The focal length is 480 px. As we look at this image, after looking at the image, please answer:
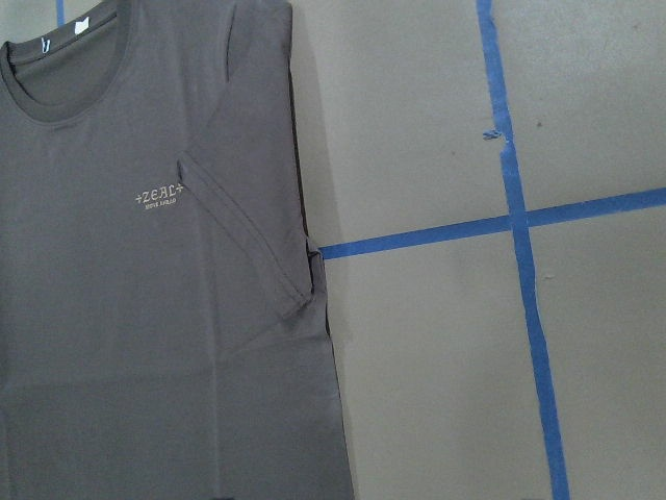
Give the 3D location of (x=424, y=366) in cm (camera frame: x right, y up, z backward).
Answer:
(6.0, -7.9, -32.4)

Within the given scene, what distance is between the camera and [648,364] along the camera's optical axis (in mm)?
273

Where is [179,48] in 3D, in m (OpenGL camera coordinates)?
(-0.136, 0.175, -0.422)

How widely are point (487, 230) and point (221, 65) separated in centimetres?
25.7

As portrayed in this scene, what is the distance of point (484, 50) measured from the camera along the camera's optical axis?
0.32 metres

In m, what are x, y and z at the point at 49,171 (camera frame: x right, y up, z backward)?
(-0.287, 0.078, -0.484)

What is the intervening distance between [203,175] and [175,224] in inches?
1.95

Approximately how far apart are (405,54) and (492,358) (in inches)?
8.45

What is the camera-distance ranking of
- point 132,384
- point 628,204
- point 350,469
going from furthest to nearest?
point 132,384 > point 350,469 > point 628,204

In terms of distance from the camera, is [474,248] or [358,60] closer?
[474,248]

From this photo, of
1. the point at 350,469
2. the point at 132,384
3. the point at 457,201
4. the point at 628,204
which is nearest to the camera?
the point at 628,204

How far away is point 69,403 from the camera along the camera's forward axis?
459mm

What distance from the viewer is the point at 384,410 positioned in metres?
0.33

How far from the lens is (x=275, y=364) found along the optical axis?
369mm

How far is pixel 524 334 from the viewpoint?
29.9 centimetres

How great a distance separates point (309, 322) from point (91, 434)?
253 millimetres

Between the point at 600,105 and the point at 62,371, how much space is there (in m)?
0.50

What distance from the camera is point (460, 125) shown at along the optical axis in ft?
1.05

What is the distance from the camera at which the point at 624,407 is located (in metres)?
0.28

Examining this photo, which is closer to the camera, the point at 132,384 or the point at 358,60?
the point at 358,60

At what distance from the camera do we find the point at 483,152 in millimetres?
314

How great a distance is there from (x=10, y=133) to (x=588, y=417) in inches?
23.22

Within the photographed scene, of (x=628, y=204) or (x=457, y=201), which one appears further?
(x=457, y=201)
